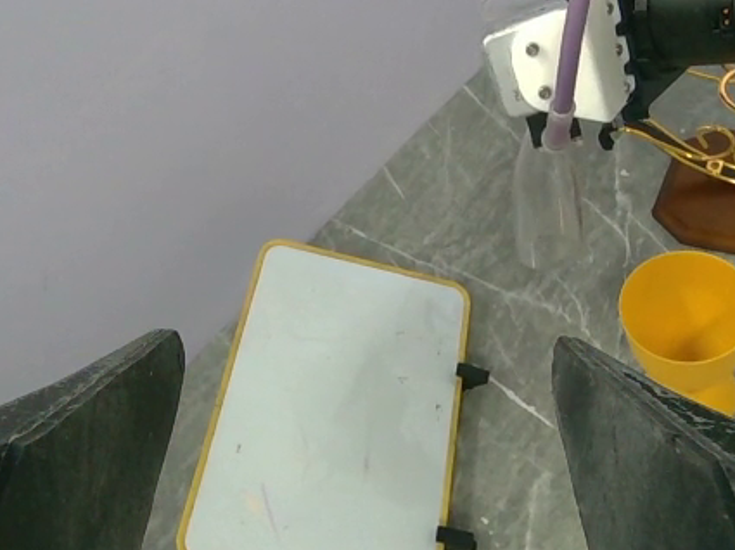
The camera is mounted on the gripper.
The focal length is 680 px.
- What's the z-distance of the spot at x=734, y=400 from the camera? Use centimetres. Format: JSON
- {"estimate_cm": 55.3}
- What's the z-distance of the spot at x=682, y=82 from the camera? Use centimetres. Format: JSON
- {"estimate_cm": 73.5}
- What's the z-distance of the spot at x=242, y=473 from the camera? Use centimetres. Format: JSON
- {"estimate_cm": 55.6}
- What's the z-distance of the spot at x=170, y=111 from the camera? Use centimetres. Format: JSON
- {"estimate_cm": 63.2}
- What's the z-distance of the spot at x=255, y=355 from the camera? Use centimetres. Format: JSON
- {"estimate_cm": 60.3}
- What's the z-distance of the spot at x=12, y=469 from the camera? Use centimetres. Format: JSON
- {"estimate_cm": 8.2}
